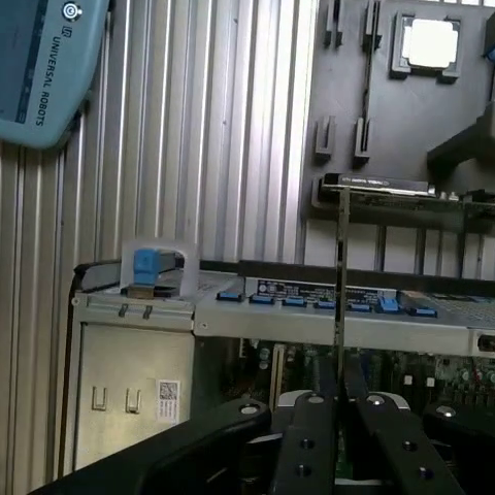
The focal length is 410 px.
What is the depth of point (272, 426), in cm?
10.3
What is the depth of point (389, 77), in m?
0.39
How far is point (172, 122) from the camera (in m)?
0.40
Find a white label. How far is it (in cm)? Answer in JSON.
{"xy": [166, 387], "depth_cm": 23.6}
